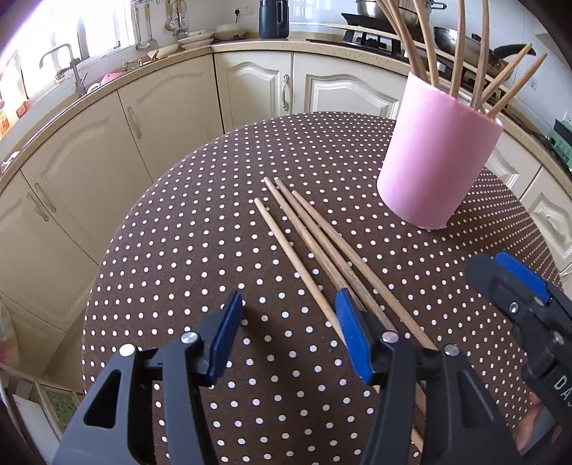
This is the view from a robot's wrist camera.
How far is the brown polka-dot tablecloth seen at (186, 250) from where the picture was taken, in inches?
5.8in.
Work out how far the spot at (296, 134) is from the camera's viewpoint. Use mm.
The spot at (296, 134) sits about 240mm away.
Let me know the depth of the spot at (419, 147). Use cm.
Approximately 12.0cm.
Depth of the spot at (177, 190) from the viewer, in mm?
It's 183mm away.
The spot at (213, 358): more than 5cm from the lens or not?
Yes
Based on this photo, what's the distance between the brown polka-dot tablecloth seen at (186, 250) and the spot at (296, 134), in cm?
About 18.2cm.
